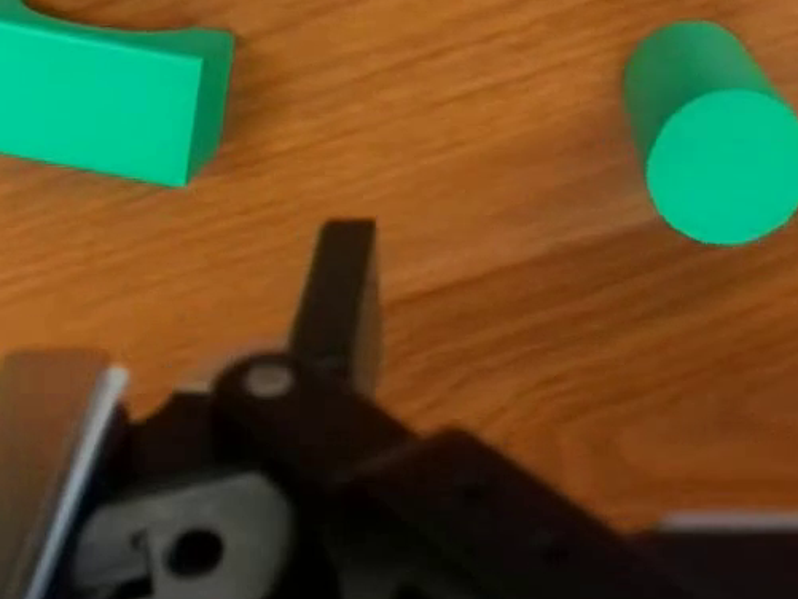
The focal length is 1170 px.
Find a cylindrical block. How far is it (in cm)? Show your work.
Location: (727, 147)
Edges: (646, 183), (771, 87)
Size in pixels = √((771 - 646)² + (183 - 87)²) = 158 px
True size ≈ 2.8 cm
Distance from the camera = focal length · true size / size in pixels = 1170 · 2.8 / 158 = 20.7 cm
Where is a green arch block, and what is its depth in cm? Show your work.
Location: (53, 91)
Edges: (53, 164), (80, 24)
Size in pixels = √((80 - 53)² + (164 - 24)²) = 143 px
True size ≈ 3.1 cm
Distance from the camera = focal length · true size / size in pixels = 1170 · 3.1 / 143 = 25.4 cm
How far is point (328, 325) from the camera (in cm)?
12.5
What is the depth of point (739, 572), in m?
0.089
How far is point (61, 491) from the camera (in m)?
0.095
